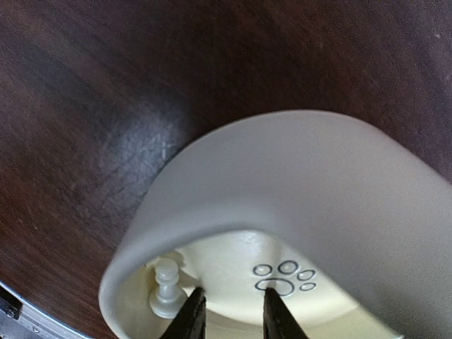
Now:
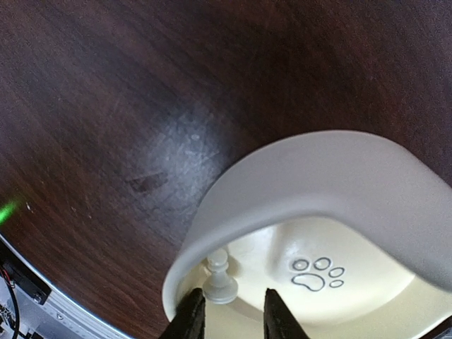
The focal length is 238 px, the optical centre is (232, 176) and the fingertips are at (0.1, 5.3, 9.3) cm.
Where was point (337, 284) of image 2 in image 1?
[308, 286]
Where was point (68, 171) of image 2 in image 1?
[8, 181]
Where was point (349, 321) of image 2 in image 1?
[328, 321]
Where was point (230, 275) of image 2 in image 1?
[180, 287]
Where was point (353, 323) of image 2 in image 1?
[334, 322]
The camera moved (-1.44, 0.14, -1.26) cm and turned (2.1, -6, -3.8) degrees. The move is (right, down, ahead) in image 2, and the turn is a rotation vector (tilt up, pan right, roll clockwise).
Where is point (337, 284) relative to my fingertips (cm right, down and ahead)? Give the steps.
Match in image 1: (308, 286)
Lens distortion: too large to triangulate
Depth by eye: about 9.7 cm
Right of the camera: about 5.0 cm
Down from the camera: about 5.1 cm
Offset = (right, down, depth) - fingertips = (5.0, 5.1, 9.7) - (0.1, 5.3, 9.3) = (4.9, -0.2, 0.4) cm
Between the fingers? maybe
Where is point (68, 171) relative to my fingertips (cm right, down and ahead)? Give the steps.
Match in image 1: (8, 181)
Lens distortion: too large to triangulate
Depth by eye: about 10.0 cm
Right of the camera: about -8.2 cm
Down from the camera: about -0.3 cm
Offset = (right, down, depth) - fingertips = (-8.2, -0.3, 10.0) - (0.1, 5.3, 9.3) = (-8.3, -5.6, 0.7) cm
Between the fingers? no
